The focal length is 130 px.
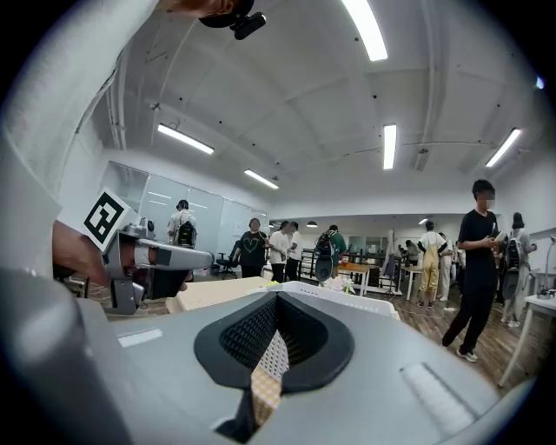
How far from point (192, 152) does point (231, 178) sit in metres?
1.387

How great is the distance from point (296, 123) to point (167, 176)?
10.656 feet

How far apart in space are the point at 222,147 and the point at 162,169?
1.646m

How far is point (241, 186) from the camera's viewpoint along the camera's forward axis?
4.194m

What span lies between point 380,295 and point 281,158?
4507mm

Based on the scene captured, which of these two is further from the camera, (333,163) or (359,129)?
(333,163)

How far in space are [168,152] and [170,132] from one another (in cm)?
119.1

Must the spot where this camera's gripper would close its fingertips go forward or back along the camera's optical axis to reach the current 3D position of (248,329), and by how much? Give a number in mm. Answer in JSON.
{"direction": "back", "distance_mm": 24}

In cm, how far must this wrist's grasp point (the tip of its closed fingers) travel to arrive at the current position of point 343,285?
70.8

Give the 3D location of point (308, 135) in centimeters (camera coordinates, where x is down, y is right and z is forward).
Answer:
(-205.9, 70.7, 267.3)

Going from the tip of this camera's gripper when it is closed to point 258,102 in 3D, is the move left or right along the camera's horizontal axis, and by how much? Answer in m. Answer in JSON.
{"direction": "left", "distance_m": 0.370}

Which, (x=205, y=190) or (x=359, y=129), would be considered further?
(x=205, y=190)

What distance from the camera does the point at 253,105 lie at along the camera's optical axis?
2010 millimetres

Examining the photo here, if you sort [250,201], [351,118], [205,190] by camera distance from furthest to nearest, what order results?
[250,201]
[205,190]
[351,118]

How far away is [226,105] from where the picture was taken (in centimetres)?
197.3

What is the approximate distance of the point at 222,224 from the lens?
3.696m

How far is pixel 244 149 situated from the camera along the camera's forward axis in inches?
118.88

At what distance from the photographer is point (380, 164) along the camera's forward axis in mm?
2915

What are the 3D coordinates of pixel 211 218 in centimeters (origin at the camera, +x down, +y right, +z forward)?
(-13.9, -186.9, 342.7)

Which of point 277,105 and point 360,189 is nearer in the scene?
point 277,105

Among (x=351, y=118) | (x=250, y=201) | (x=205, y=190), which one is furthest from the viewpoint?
(x=250, y=201)

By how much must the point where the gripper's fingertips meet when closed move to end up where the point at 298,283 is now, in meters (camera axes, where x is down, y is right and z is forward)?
(0.182, 0.085, 0.375)

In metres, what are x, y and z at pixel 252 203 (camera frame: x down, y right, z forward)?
(-0.701, -0.925, 4.561)

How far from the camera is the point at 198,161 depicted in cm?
307.9

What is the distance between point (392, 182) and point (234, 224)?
187.39 inches

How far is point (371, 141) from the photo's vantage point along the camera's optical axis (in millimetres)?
2340

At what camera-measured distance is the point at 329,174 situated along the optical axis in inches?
157.25
